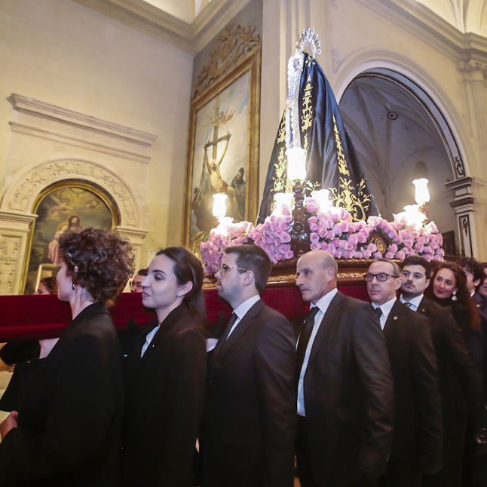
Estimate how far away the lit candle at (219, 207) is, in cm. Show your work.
Opposite edges: (220, 192), (219, 219)
Real size ≈ 33.2 cm
Size in the image = √((220 - 219)² + (219 - 192)²) = 27 px
Focal length ≈ 380 px
Depth = focal length · real size / size in the image = 380 · 33.2 / 27 = 467.3 cm
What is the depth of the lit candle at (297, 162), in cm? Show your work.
Opposite edges: (296, 146), (296, 182)
Real size ≈ 30.5 cm
Size in the image = 182 - 146 = 36 px
Depth = focal length · real size / size in the image = 380 · 30.5 / 36 = 321.9 cm
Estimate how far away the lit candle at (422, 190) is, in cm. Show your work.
Opposite edges: (420, 177), (423, 205)
Real size ≈ 32.3 cm
Size in the image = √((423 - 420)² + (205 - 177)²) = 28 px
Depth = focal length · real size / size in the image = 380 · 32.3 / 28 = 438.4 cm
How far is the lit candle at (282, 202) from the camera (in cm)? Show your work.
Opposite edges: (281, 192), (281, 213)
Real size ≈ 19.3 cm
Size in the image = 213 - 192 = 21 px
Depth = focal length · real size / size in the image = 380 · 19.3 / 21 = 349.2 cm
